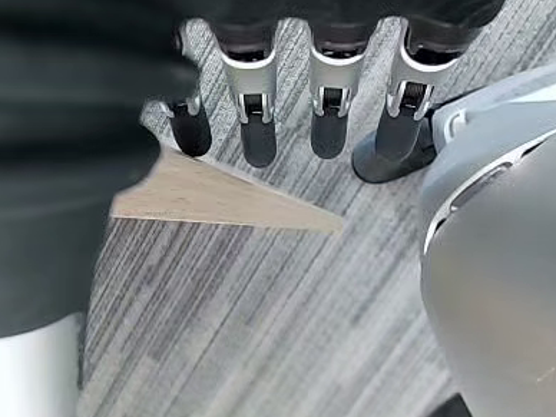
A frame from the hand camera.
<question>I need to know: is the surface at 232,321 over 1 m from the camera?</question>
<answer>no</answer>
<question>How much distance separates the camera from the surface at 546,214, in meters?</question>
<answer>approximately 0.145 m</answer>
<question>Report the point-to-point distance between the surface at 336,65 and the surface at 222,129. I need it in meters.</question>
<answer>approximately 0.506 m</answer>
